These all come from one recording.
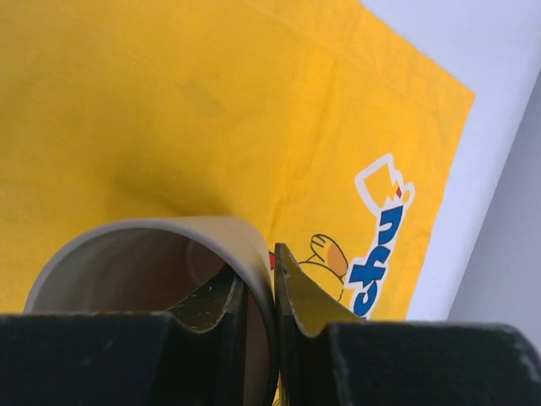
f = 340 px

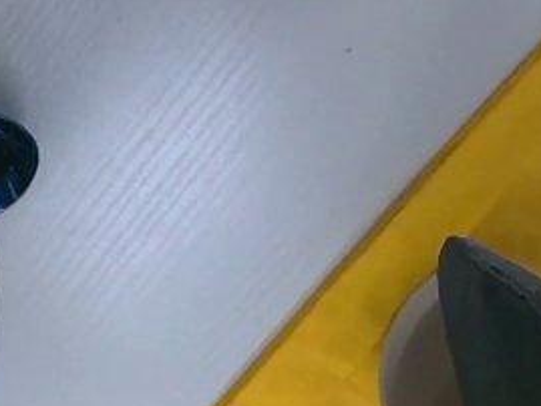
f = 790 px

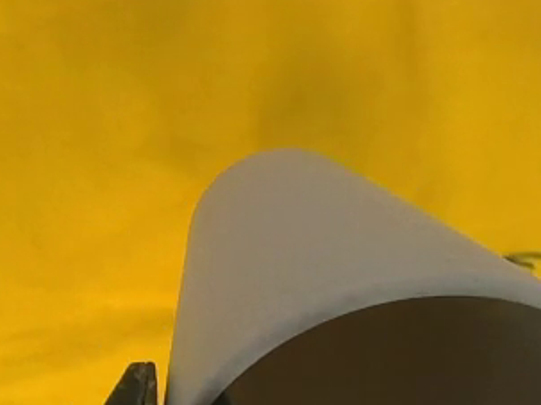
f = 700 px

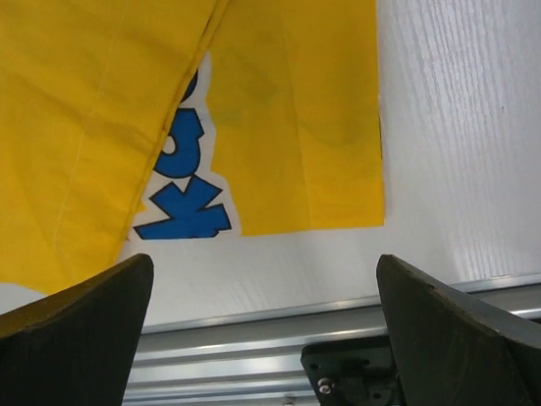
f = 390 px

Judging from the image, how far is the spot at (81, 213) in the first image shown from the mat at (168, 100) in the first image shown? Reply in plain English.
About 80 millimetres, straight-line.
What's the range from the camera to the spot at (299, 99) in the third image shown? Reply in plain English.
Roughly 310 millimetres from the viewpoint.
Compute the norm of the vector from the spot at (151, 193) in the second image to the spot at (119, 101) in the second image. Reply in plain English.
Roughly 36 millimetres.
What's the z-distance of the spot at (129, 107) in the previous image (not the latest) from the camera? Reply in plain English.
Around 294 millimetres.
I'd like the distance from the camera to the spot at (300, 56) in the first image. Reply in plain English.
Depth: 245 millimetres.
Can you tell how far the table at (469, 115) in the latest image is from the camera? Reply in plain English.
It's roughly 197 millimetres from the lens.
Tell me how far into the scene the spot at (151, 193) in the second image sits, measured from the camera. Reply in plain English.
Around 269 millimetres.
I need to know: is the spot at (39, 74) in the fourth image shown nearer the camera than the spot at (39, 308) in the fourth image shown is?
No
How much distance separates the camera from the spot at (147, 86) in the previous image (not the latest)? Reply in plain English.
About 294 millimetres.
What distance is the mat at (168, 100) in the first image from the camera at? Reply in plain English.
Roughly 196 millimetres from the viewpoint.
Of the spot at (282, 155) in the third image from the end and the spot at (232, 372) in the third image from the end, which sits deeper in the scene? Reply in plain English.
The spot at (232, 372) in the third image from the end is further away.
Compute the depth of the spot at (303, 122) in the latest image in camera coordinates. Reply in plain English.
Estimated at 214 millimetres.
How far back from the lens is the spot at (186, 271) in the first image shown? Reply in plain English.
It's 222 millimetres away.
